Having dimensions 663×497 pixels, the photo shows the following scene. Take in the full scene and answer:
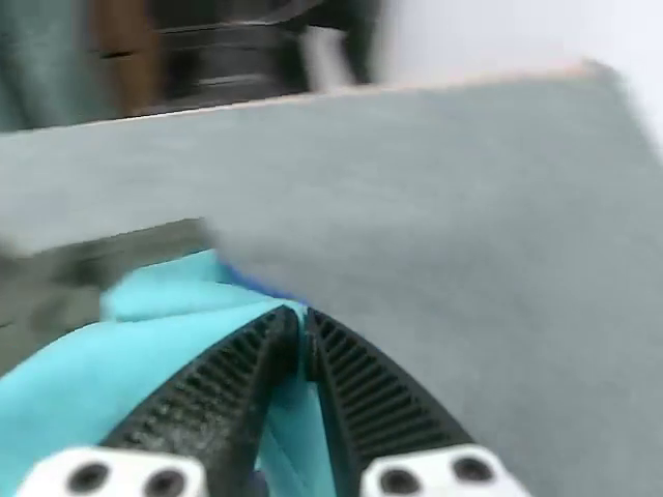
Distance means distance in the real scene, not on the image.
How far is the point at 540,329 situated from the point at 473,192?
13.0cm

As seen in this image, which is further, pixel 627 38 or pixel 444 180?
pixel 627 38

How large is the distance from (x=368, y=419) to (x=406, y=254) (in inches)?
12.48

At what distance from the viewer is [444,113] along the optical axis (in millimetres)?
458

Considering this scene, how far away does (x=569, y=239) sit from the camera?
0.410 meters

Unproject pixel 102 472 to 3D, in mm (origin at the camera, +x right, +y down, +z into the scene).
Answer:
(-34, 35, 72)

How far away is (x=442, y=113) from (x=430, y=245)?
14.2cm

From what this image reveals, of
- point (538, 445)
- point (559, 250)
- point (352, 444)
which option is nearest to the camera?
point (352, 444)

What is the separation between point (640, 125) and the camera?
46.0cm

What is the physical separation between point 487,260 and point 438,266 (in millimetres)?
43

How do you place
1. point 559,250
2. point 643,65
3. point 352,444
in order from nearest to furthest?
point 352,444, point 559,250, point 643,65

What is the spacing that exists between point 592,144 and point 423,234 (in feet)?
0.638

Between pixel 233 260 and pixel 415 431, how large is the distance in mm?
320

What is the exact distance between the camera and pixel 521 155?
442 mm

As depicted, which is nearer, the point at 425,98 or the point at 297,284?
the point at 297,284

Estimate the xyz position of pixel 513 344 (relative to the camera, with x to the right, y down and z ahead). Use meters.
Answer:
(0.148, 0.080, 0.372)

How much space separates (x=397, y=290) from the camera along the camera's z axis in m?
0.386

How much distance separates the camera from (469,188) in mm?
426

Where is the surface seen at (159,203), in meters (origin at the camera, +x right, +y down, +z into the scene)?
(-0.145, -0.034, 0.409)

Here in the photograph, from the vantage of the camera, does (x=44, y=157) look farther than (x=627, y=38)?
No

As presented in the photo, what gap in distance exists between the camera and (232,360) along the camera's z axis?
0.104 meters

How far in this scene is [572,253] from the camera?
40.5 centimetres

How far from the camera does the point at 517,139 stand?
45.0 centimetres
